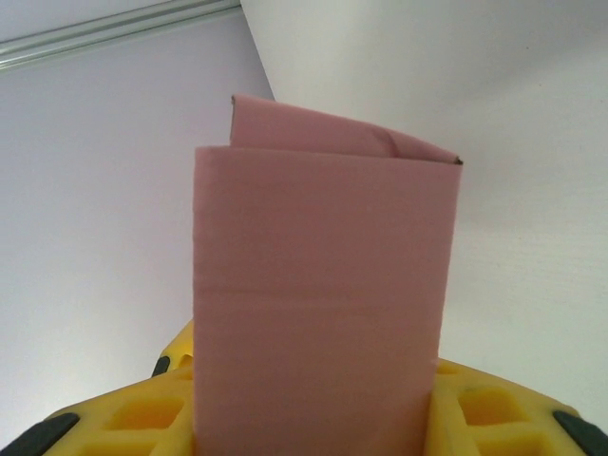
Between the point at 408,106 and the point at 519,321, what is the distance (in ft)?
0.557

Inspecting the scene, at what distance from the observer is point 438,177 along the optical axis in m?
0.062

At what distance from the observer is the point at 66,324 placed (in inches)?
27.86

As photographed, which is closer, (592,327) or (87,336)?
(592,327)

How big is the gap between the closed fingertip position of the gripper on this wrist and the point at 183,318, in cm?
71.5

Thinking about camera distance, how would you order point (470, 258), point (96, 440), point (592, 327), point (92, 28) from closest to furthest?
point (96, 440) → point (592, 327) → point (470, 258) → point (92, 28)

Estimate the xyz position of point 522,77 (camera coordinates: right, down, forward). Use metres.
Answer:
(0.104, -0.072, 0.176)

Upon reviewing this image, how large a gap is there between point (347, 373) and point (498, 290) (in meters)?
0.231

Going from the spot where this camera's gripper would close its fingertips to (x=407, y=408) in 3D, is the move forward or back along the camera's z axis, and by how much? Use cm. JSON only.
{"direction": "back", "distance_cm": 2.6}

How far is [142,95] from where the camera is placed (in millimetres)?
714

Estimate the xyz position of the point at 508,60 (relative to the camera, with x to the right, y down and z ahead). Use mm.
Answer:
(99, -82, 180)

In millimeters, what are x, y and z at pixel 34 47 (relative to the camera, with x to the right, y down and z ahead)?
(-481, -321, 653)

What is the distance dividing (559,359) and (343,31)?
303 millimetres

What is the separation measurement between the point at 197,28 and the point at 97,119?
0.857 feet

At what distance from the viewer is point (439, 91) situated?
0.239m

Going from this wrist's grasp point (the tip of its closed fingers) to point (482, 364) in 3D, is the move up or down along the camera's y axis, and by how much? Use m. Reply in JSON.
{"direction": "down", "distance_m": 0.081}

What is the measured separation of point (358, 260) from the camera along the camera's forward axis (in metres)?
0.061

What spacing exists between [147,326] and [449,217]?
0.782 m

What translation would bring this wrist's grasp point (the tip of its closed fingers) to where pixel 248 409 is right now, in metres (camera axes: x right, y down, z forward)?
(-0.011, -0.005, -0.032)

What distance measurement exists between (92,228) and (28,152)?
0.575 feet

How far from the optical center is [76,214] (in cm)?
70.1

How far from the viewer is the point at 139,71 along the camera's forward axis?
2.327 ft

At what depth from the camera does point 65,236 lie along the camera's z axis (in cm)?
69.8

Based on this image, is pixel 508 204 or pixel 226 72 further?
pixel 226 72

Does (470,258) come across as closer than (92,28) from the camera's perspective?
Yes

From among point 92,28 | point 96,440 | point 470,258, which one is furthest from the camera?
point 92,28

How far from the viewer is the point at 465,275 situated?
0.289 metres
